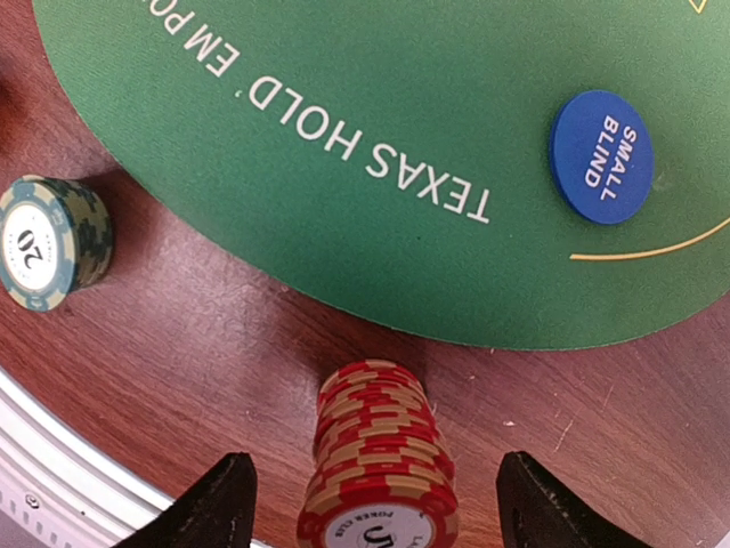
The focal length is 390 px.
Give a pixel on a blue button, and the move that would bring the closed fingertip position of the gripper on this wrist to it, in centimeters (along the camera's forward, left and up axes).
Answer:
(601, 156), offset (2.4, -8.0, 9.5)

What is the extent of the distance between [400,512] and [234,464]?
44mm

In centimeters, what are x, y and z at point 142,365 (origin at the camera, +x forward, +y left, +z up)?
(12.6, 8.7, -3.6)

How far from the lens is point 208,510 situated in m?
0.067

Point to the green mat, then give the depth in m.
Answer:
(343, 114), 0.111 m

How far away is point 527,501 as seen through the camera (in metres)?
0.077

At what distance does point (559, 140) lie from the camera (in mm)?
114

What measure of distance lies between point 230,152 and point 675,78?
0.583ft

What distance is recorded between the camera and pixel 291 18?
10.2 cm

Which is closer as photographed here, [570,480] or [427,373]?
[427,373]

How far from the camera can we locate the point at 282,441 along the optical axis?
13.7cm

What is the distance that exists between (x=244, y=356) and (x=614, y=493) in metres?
0.208

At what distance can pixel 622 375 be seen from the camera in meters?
0.144

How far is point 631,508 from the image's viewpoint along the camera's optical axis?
0.170m

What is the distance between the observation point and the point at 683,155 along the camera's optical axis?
12.1 cm

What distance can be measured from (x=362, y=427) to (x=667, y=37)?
0.191 metres

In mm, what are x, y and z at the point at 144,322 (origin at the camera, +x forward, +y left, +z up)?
(123, 82, -18)

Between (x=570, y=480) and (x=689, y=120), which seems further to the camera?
(x=570, y=480)

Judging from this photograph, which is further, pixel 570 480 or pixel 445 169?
pixel 570 480
